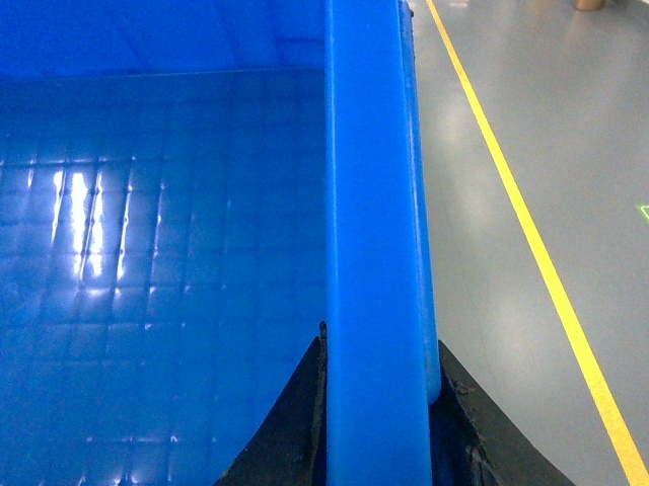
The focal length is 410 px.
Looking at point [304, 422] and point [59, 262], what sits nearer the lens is point [304, 422].
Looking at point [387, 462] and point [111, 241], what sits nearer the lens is point [387, 462].
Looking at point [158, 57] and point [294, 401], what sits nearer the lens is point [294, 401].
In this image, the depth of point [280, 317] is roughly 22.5 cm.
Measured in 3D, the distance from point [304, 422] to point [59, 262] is 24.1 cm.
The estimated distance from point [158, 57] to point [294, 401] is 26.4 cm.
